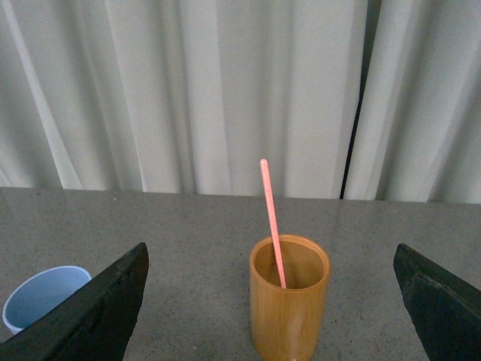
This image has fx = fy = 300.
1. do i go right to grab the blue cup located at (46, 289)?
No.
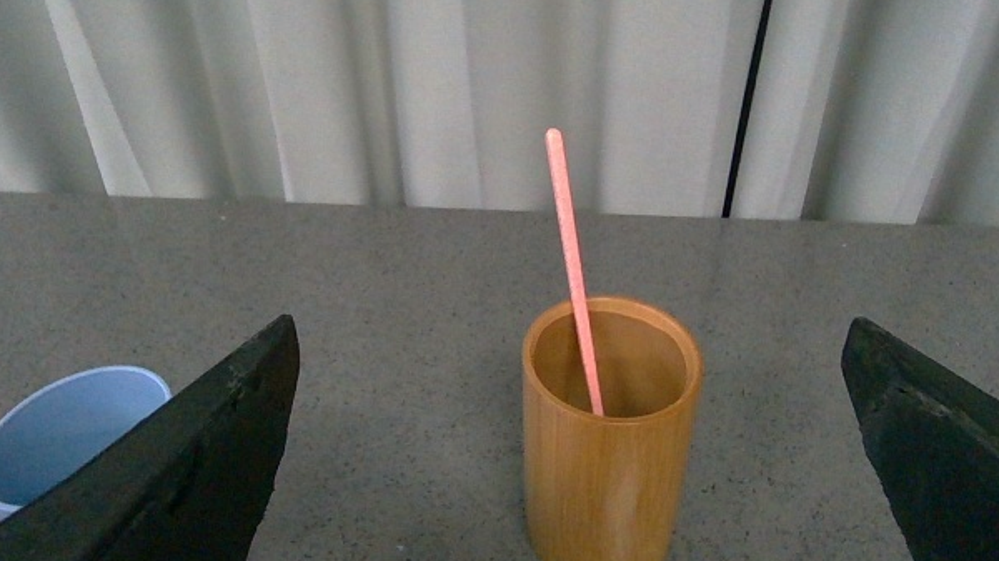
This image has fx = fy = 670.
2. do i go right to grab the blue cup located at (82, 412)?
No.
